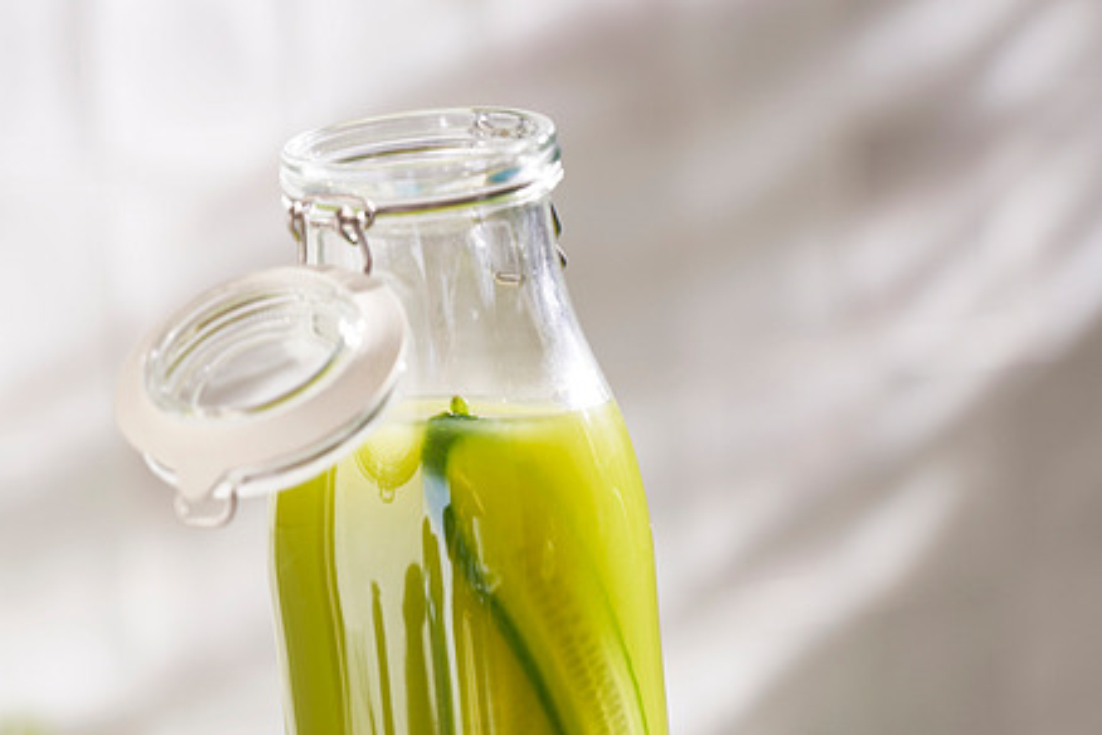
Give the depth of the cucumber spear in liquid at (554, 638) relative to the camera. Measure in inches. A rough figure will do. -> 29 inches.
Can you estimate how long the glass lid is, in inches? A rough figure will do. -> 3 inches.
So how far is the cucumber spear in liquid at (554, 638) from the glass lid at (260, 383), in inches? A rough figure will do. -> 4 inches.
